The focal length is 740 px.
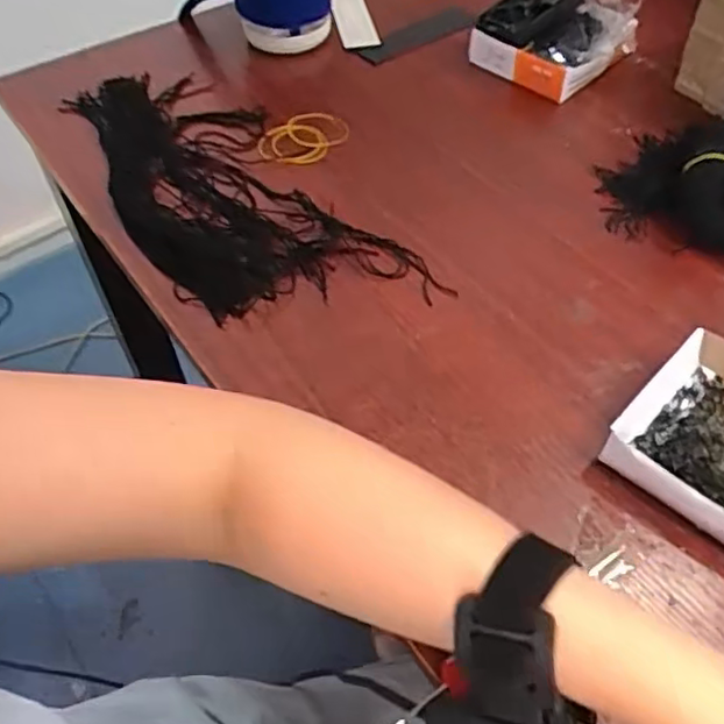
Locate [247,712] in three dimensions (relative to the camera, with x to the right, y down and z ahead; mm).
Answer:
(-81, 248, 523)

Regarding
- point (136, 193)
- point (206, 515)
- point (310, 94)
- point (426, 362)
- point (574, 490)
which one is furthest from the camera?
point (310, 94)

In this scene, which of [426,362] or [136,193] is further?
[136,193]

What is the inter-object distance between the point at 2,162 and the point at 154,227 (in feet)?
3.293

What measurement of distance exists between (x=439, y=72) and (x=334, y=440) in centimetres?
46.0

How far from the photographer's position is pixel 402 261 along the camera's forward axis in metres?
0.494

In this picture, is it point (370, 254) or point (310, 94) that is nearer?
point (370, 254)

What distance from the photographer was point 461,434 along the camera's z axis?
1.345ft

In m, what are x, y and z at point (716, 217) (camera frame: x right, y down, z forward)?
(0.243, -0.099, 0.507)

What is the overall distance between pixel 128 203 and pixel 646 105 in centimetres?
42.1

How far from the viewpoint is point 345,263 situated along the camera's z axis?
0.489 metres

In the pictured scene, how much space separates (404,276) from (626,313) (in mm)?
143

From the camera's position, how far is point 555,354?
443 mm

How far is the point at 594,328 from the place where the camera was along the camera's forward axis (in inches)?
17.94

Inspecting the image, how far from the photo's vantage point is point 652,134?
0.583 metres

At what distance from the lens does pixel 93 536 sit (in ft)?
0.906

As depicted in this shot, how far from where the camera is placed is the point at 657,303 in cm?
47.4

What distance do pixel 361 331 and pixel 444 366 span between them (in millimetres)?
54

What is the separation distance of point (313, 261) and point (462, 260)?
9.9cm

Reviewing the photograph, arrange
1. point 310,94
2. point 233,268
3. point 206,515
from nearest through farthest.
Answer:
1. point 206,515
2. point 233,268
3. point 310,94

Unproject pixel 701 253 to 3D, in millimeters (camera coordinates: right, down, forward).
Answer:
(226, -73, 494)

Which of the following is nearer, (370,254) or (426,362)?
(426,362)

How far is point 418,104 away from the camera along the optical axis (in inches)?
25.73
